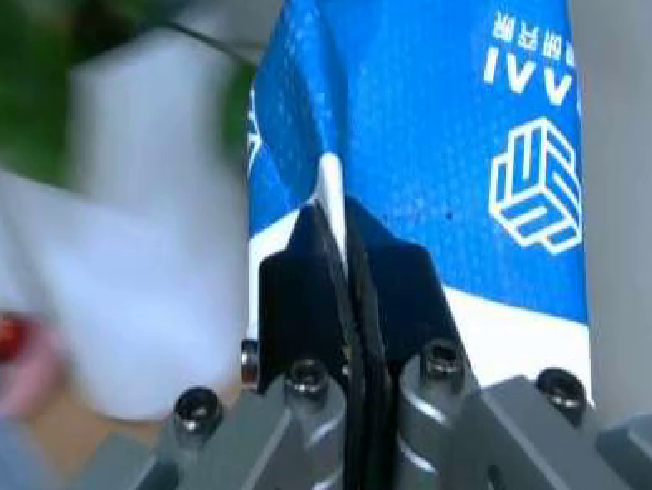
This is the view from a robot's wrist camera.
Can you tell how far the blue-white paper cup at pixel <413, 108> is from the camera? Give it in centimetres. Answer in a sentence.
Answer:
I'd say 14.1cm.
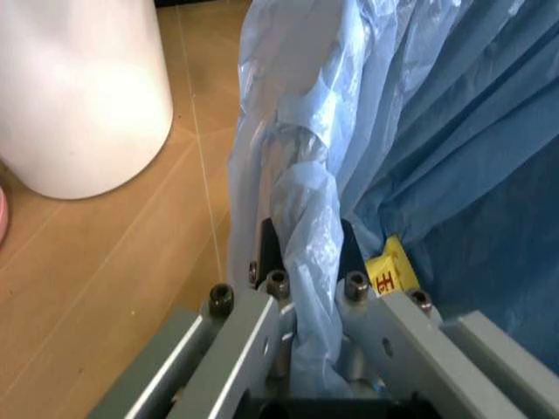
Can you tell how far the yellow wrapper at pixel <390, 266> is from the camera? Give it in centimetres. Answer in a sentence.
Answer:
I'd say 27.6cm.
